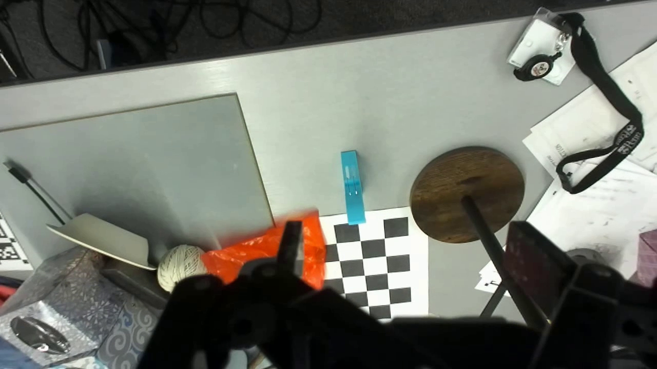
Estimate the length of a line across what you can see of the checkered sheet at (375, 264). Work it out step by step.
Actual span ≈ 17.6 cm
Edge pixels: (326, 268), (427, 260)
Apparent span = √((427 − 326)² + (268 − 260)²) = 101 px
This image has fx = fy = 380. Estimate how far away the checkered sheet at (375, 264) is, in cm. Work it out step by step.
Distance = focal length × actual span ÷ apparent span = 380 × 17.6 ÷ 101 = 66.2 cm
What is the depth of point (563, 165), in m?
0.534
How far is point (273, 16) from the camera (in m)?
1.170
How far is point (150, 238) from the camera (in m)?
0.636
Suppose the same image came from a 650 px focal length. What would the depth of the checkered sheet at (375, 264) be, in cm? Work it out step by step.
Distance = focal length × actual span ÷ apparent span = 650 × 17.6 ÷ 101 = 113.3 cm
